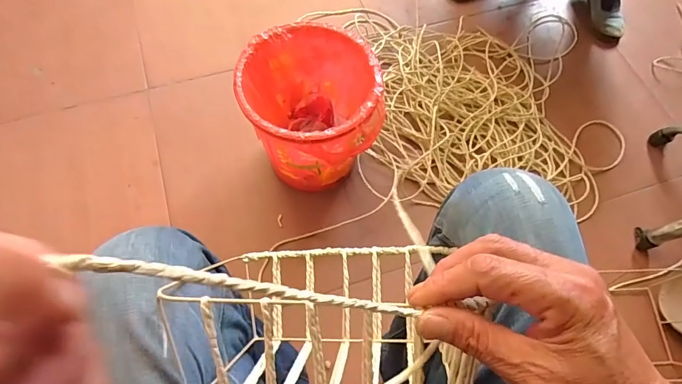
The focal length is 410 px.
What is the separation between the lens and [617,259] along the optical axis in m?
0.841

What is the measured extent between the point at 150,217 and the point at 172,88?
0.339 metres

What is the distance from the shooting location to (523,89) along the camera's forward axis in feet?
3.239

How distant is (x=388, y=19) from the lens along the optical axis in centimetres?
106.9

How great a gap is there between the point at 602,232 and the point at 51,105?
4.119 ft

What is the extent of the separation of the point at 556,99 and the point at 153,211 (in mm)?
951

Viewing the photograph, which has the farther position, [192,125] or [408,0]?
[408,0]

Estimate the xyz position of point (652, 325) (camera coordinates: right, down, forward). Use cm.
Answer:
(60.2, 25.7, 78.5)

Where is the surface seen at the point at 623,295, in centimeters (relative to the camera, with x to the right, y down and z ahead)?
(57.5, 21.1, 82.5)

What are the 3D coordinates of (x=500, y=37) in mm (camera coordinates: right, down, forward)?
(414, -401, 1053)

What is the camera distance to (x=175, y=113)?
0.959 metres

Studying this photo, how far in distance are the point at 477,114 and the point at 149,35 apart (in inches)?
33.31

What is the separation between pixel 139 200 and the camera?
84.7cm

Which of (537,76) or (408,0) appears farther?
(408,0)

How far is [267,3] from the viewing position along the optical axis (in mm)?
1093

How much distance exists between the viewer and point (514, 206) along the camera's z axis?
356mm

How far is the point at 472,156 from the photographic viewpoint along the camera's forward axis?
864 mm

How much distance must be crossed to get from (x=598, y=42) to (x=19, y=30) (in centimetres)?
150.5

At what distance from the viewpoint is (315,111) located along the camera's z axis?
2.858 feet

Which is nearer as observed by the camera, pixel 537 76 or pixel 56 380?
pixel 56 380

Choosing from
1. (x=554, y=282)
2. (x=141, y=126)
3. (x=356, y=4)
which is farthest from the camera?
(x=356, y=4)

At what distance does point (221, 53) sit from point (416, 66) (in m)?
0.492

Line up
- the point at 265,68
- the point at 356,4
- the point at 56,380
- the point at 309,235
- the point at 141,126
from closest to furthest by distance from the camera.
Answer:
1. the point at 56,380
2. the point at 265,68
3. the point at 309,235
4. the point at 141,126
5. the point at 356,4
